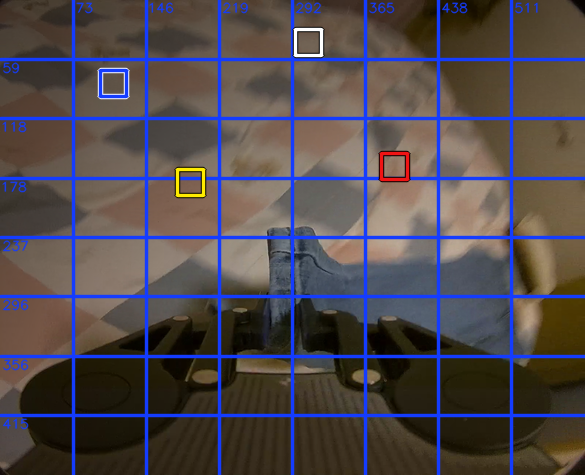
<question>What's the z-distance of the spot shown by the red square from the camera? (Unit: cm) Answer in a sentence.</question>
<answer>It's about 56.0 centimeters away.</answer>
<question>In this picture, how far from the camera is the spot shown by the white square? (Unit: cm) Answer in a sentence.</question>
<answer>I'd estimate 60.6 centimeters.</answer>
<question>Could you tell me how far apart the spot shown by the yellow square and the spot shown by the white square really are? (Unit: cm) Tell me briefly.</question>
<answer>Roughly 55.5 centimeters in a straight line.</answer>
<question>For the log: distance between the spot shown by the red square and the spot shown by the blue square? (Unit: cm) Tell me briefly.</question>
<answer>Straight line: 57.9 centimeters.</answer>
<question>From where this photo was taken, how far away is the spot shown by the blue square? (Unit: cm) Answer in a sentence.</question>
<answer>Its depth is about 32.2 centimeters.</answer>
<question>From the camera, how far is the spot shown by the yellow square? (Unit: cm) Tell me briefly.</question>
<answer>Maybe 34.1 centimeters.</answer>
